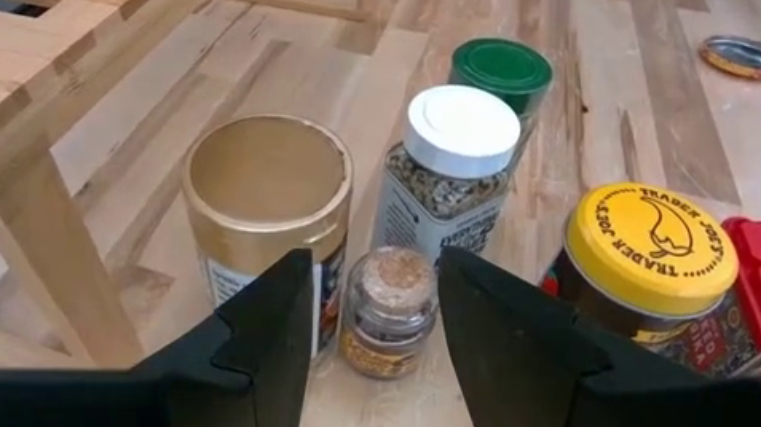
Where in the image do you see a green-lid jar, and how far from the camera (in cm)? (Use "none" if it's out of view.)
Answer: (503,67), 25.5 cm
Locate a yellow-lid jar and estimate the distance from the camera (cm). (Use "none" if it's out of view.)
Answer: (646,239), 16.2 cm
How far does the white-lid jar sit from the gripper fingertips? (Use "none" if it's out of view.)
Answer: 11.3 cm
